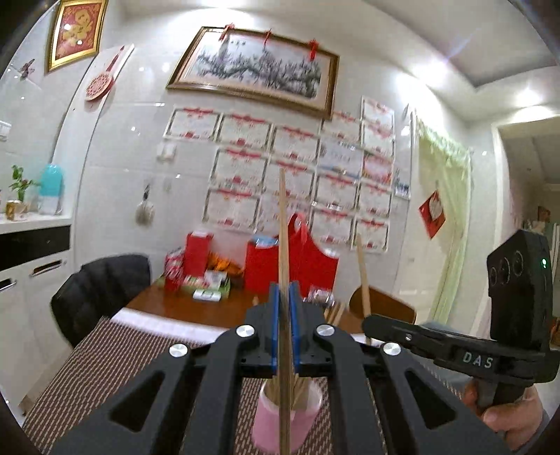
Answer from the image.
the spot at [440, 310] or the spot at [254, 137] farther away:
the spot at [440, 310]
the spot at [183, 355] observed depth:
6.4 cm
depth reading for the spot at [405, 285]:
145.1 cm
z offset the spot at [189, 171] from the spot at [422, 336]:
85.3 cm
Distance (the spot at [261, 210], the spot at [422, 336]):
99.0 cm
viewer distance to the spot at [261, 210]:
106.2 cm
